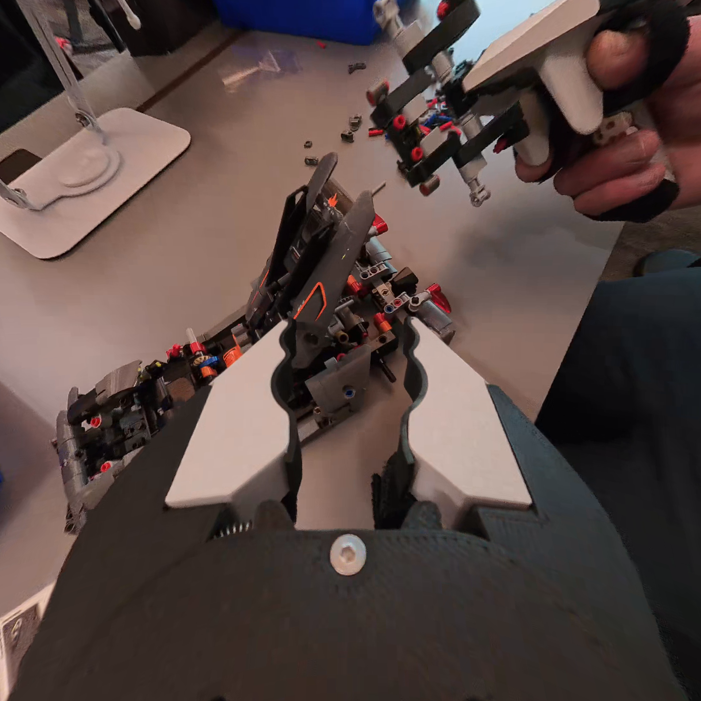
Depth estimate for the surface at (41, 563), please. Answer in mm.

199 millimeters from the camera.

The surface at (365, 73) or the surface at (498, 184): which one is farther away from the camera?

Looks like the surface at (365, 73).

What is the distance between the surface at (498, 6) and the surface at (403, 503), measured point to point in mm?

About 647 millimeters, straight-line.

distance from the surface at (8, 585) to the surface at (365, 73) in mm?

approx 607 millimeters

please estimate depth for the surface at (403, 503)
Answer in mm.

Estimated at 182 millimeters.

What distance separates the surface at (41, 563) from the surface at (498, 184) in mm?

Roughly 476 millimeters.

